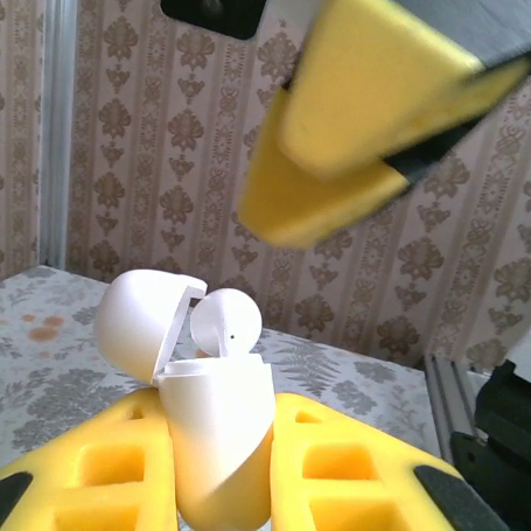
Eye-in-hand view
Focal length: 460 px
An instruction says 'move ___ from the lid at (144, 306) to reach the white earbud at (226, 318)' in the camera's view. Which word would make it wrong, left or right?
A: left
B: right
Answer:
A
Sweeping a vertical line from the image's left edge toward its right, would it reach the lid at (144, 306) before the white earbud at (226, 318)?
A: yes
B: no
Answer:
A
